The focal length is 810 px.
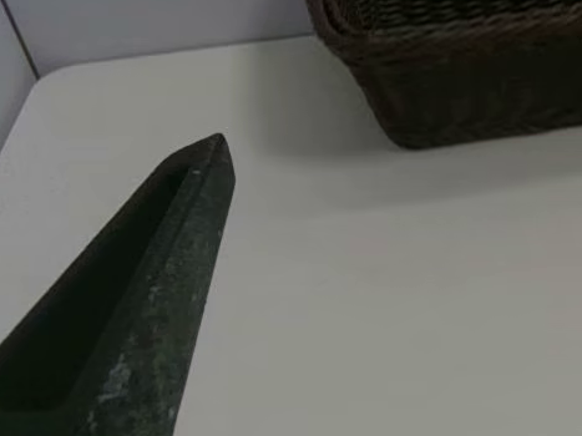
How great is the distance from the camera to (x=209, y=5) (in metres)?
0.620

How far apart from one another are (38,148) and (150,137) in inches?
2.94

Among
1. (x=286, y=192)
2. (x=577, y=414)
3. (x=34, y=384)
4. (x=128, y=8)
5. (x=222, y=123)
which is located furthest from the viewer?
(x=128, y=8)

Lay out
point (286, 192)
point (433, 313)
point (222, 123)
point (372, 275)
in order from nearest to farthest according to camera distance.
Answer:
point (433, 313)
point (372, 275)
point (286, 192)
point (222, 123)

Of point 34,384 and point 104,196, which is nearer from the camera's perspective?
point 34,384

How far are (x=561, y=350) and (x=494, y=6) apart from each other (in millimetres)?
307

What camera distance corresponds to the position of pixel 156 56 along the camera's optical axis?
641 mm

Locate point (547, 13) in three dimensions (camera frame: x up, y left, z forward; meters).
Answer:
(0.107, -0.133, 0.399)

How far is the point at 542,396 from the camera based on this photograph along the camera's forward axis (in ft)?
1.147

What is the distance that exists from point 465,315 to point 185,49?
1.147 feet

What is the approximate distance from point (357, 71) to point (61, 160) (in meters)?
0.222

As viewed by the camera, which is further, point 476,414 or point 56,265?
point 56,265

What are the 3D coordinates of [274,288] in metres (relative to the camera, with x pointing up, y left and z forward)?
(-0.037, 0.006, 0.434)

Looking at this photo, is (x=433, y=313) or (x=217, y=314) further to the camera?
(x=217, y=314)

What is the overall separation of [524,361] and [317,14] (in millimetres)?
210

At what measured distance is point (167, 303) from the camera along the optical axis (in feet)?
0.322

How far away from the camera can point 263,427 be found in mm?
373

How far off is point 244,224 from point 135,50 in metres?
0.235

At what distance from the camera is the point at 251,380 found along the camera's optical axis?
393 mm

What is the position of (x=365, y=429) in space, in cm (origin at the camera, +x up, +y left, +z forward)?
(-9.3, -3.4, 35.9)

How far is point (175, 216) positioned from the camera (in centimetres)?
10.4

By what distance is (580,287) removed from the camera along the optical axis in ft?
1.279

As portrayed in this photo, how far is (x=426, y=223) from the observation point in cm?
44.7
